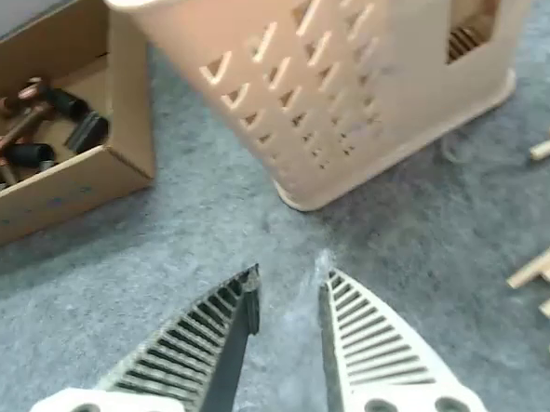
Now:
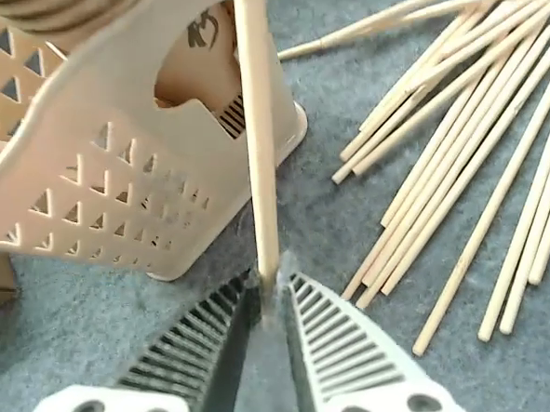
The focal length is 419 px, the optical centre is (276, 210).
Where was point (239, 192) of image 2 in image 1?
[411, 138]
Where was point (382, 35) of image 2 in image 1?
out of view
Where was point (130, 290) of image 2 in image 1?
[259, 209]
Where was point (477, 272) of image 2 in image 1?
out of view
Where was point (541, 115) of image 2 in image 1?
out of view
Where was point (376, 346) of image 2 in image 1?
on the gripper
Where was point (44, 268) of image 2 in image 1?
[181, 166]
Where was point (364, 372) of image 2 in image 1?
on the gripper
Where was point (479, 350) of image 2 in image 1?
out of view
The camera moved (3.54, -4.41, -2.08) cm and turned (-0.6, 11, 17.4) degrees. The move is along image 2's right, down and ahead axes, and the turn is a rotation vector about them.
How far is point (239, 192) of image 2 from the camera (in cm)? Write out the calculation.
Match in image 1: (411, 138)
Lens distortion: small
Corrected for the turn = (411, 138) rotated by (0.6, -11, -17.4) degrees = (301, 112)
Disparity in y = 112 - 192 = -80 px
Pixels from centre = 112 - 210 = -98 px
Depth = (focal length × move down - pixels from centre × move ahead) / disparity = (419 × (-4.41) - (-98) × (-2.08)) / (-80) = (-1847.79 - 203.84) / (-80) = -2051.63 / (-80) = 25.6 cm
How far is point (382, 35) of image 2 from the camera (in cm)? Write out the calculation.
Match in image 1: out of view, so can't triangulate
Depth by eye ≈ 26.8 cm
